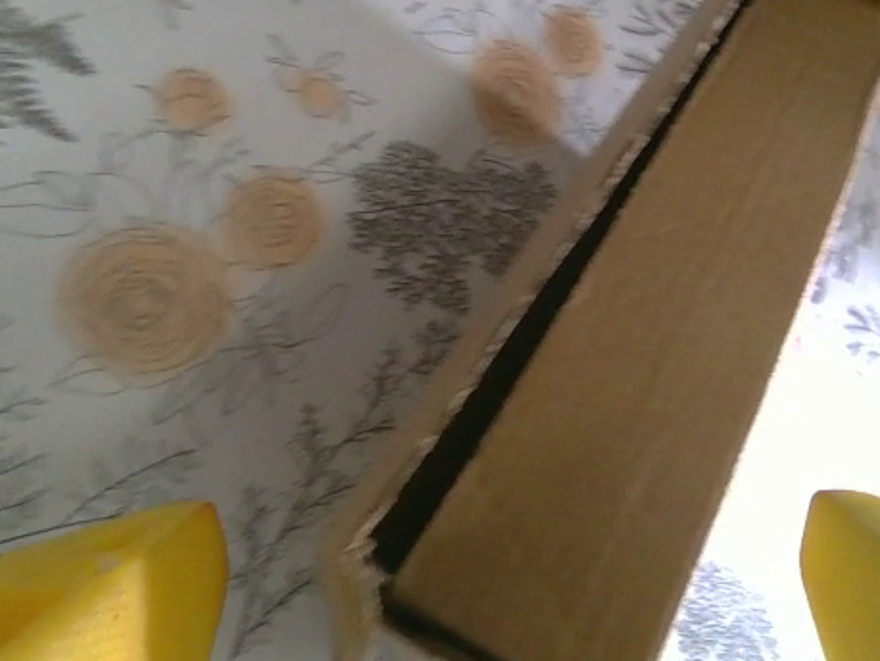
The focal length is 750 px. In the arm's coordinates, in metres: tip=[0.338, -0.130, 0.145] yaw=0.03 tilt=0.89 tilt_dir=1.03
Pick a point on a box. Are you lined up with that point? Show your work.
Box: at (552, 481)
Spot straight below the gripper: (416, 521)
Error right in the image ≈ 0.022 m
Error up in the image ≈ 0.005 m
Image right, in the arm's axes = (cos(yaw), sin(yaw)) = (cos(0.03), sin(0.03)) = (1.000, 0.030)
Image up, in the arm's axes = (-sin(yaw), cos(yaw)) = (-0.030, 1.000)
Move = error right × image right + error up × image up = 0.022 × (1.000, 0.030) + 0.005 × (-0.030, 1.000) = (0.022, 0.006) m
New position = tip + move = (0.338, -0.130) + (0.022, 0.006) = (0.360, -0.124) m
Distance to move = √(0.022² + 0.006²) = 0.023 m
Lined up (within 0.02 m)? 0.023 ≥ 0.02, so no
